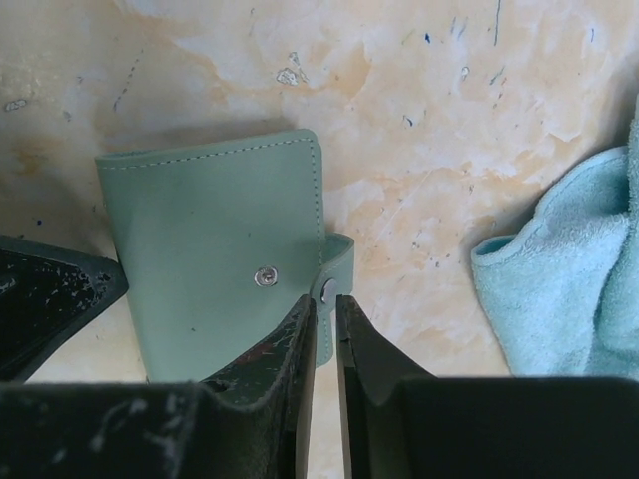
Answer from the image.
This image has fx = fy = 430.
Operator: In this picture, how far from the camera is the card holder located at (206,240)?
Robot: 0.152 meters
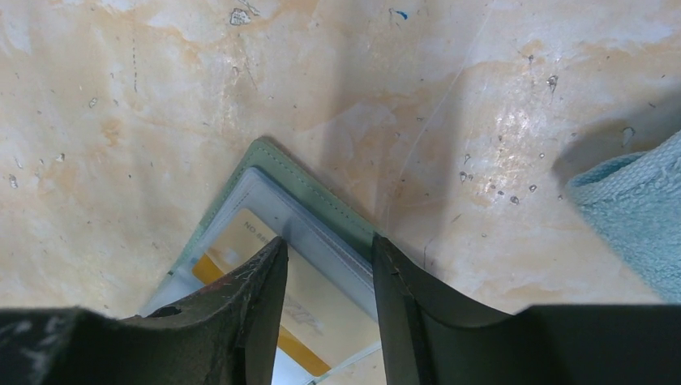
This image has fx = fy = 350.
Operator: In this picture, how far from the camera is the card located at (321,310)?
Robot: 0.168 meters
